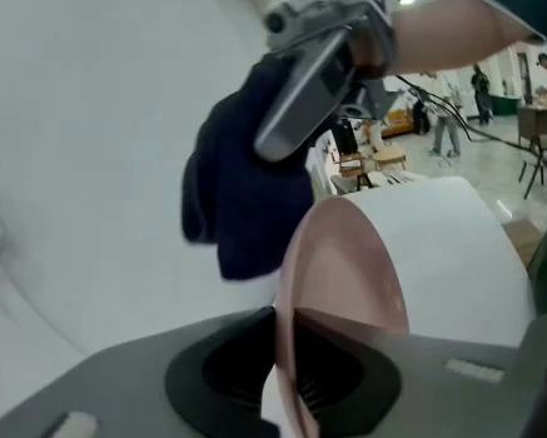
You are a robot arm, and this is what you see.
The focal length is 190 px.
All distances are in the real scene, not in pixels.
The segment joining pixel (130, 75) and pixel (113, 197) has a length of 285 millimeters.
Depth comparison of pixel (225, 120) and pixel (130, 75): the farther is pixel (130, 75).
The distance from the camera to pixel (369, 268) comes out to 196 millimeters.
